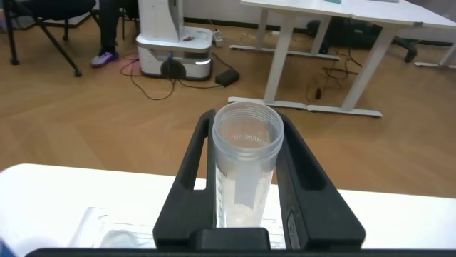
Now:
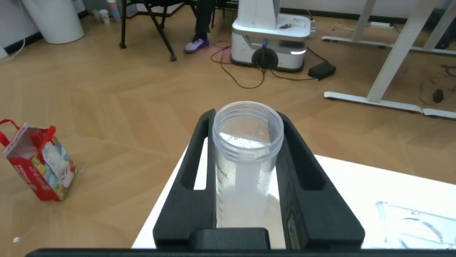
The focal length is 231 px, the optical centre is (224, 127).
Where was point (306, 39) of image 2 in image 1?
[208, 50]
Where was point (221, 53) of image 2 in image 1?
[131, 65]
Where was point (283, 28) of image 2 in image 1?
[186, 41]
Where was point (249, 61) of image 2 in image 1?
[158, 72]
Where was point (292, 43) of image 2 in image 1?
[196, 54]
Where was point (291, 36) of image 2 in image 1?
[194, 47]
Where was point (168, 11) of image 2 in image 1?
[72, 22]
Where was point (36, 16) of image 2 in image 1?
out of view
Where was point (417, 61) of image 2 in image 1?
[306, 65]
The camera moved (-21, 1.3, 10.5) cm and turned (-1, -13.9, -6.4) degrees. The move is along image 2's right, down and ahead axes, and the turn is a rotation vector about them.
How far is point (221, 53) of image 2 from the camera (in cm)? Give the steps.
Same point in image 1: (131, 65)
Lens distortion: small
With the camera's turn undone = (131, 65) rotated by (1, 13.9, 6.4) degrees = (198, 58)
Shift in x = 198 - 221 = -23 px
Pixels from centre = 198 - 224 = -26 px
Depth = (focal length * move right - pixels from centre * move ahead) / shift = (231 * (-21) - (-26) * 10.5) / (-23) = (-4851 - (-273)) / (-23) = -4578 / (-23) = 199.0 cm
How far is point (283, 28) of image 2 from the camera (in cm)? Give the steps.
Same point in image 1: (186, 41)
Lens distortion: small
With the camera's turn undone = (186, 41) rotated by (1, 13.9, 6.4) degrees = (252, 36)
Shift in x = 252 - 283 = -31 px
Pixels from centre = 252 - 224 = 28 px
Depth = (focal length * move right - pixels from centre * move ahead) / shift = (231 * (-21) - 28 * 10.5) / (-31) = (-4851 - 294) / (-31) = -5145 / (-31) = 166.0 cm
